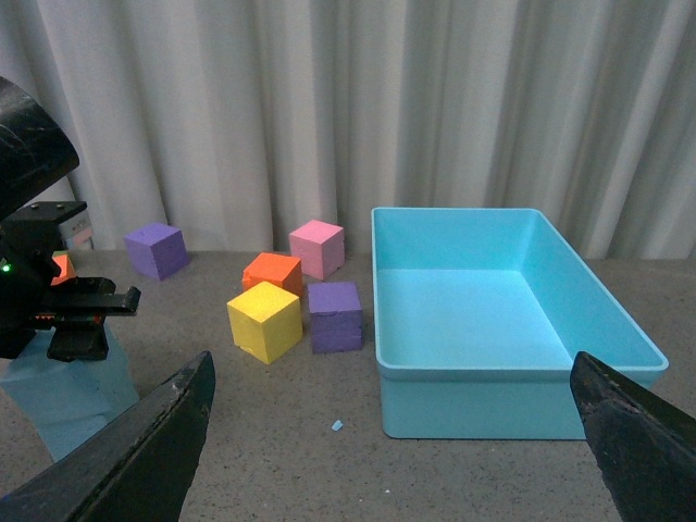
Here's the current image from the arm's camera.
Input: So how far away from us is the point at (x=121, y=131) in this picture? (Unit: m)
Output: 0.622 metres
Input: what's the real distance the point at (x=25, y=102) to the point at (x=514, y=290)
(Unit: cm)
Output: 57.6 centimetres
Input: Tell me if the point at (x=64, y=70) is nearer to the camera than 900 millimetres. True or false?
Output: true
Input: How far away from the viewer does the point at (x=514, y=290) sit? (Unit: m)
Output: 0.615 metres
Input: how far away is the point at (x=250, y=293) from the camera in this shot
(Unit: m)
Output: 0.504 metres
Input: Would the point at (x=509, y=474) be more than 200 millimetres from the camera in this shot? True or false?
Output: true
